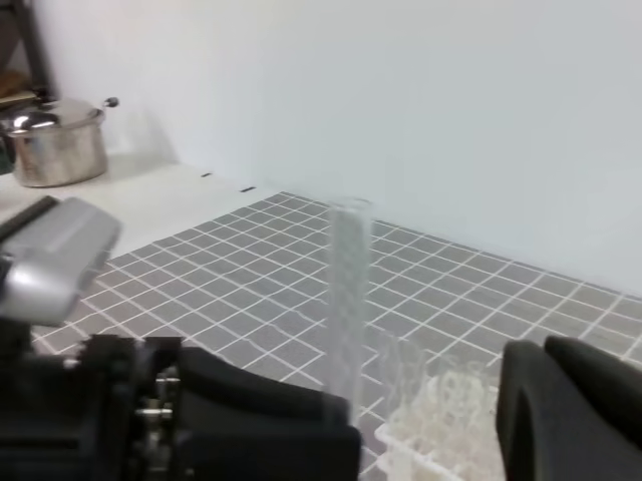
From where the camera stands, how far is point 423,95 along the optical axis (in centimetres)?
80.9

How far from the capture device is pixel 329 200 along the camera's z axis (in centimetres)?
100.6

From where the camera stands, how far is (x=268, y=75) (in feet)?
3.283

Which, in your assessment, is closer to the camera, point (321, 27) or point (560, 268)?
point (560, 268)

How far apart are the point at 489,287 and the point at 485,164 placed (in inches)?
6.26

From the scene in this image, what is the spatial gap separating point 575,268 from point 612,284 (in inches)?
1.78

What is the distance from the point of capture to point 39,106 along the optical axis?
1174mm

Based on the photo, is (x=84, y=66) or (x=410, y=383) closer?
(x=410, y=383)

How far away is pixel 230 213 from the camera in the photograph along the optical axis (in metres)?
0.995

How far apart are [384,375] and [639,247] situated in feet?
1.095

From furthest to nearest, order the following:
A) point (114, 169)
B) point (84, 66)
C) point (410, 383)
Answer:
point (84, 66), point (114, 169), point (410, 383)

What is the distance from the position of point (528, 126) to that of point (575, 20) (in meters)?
0.125

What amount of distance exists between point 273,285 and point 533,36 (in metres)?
0.417

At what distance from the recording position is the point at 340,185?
0.979m

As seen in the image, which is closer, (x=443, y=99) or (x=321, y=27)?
(x=443, y=99)

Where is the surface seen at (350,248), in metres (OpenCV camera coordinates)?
(0.056, -0.014, 0.838)

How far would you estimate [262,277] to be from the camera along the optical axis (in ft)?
2.608

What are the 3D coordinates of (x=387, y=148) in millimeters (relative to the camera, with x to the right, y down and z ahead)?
(112, -158, 883)

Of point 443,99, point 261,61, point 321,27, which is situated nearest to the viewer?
point 443,99

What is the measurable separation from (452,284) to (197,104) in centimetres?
65.3

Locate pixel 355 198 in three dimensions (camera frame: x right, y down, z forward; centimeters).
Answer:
(7.0, -9.2, 94.0)

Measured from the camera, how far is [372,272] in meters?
0.796

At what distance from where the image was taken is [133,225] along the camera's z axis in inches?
38.41
